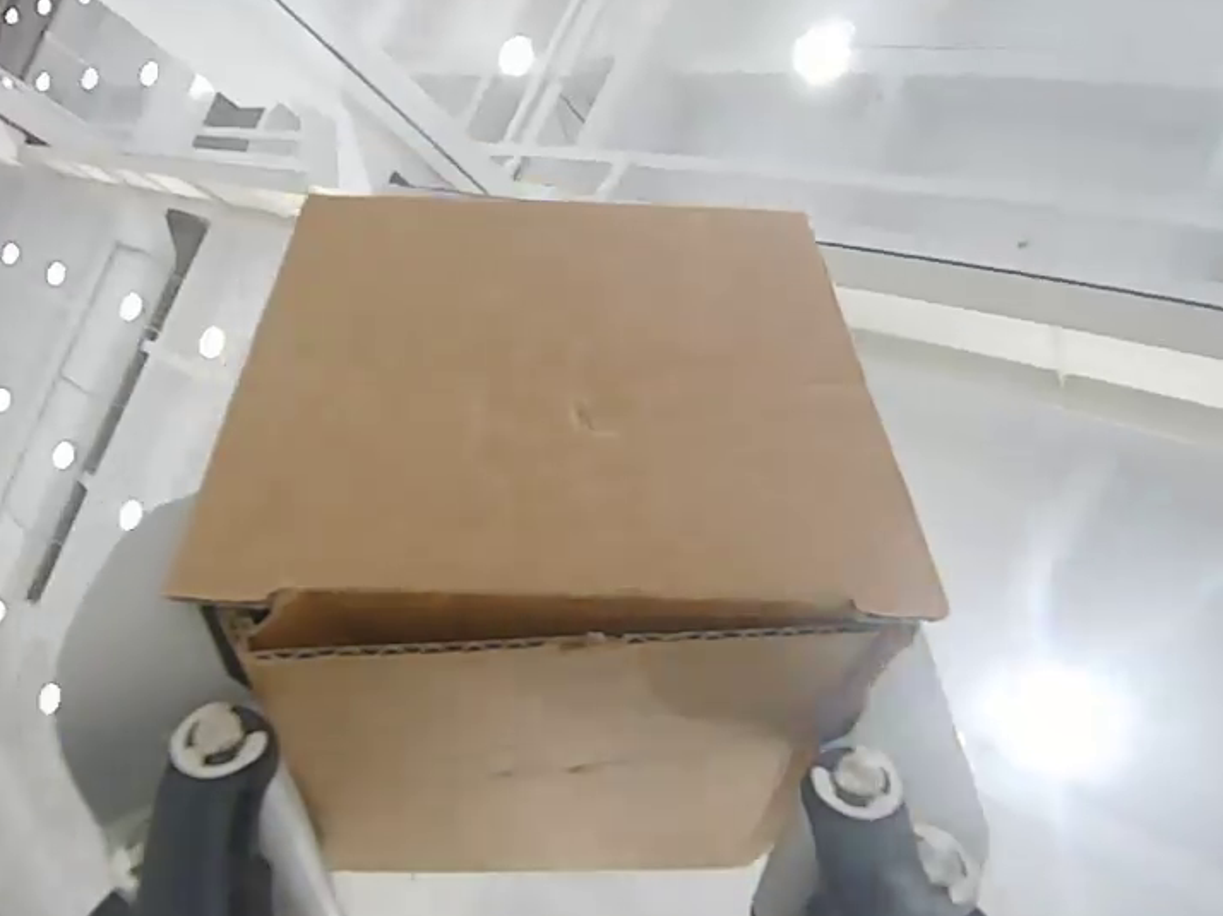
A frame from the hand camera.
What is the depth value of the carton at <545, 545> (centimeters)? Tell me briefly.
Relative to the camera, the carton at <545, 545> sits at a depth of 9.1 cm.
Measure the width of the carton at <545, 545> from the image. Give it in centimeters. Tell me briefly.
The estimated width of the carton at <545, 545> is 8.4 cm.
